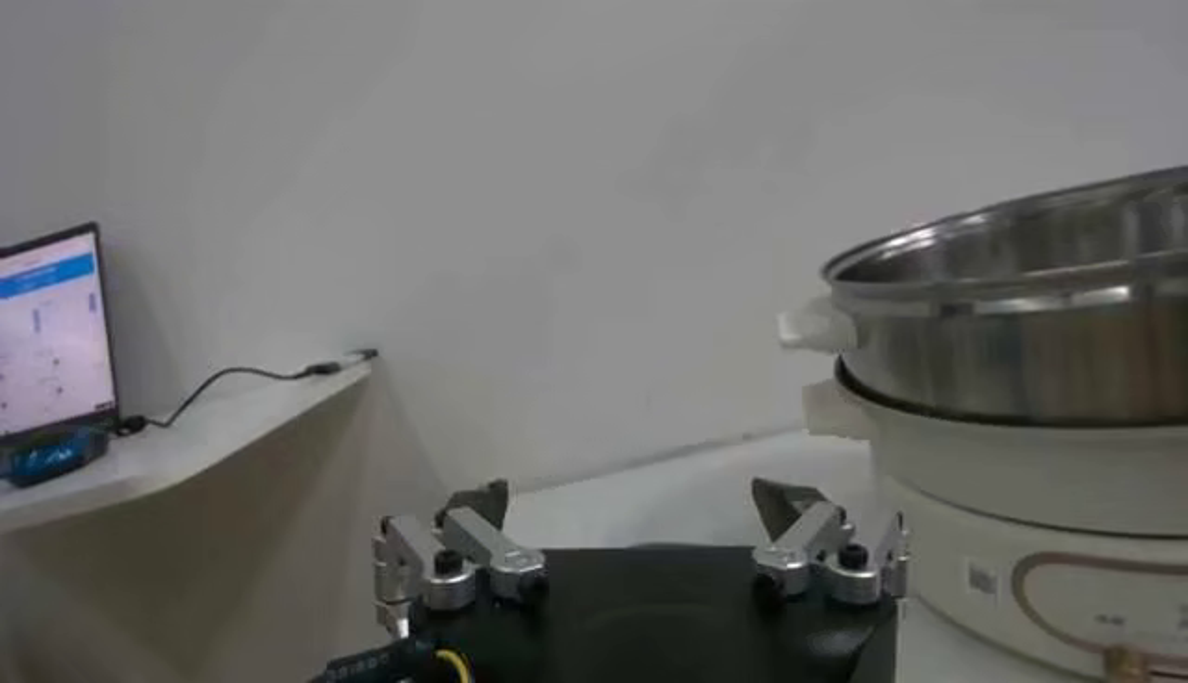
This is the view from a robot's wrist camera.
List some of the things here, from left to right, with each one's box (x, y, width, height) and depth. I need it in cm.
1. blue black device: [0, 223, 119, 263]; 70.9 cm
2. white electric cooker: [781, 169, 407, 514]; 27.9 cm
3. stainless steel steamer pot: [789, 167, 399, 260]; 25.7 cm

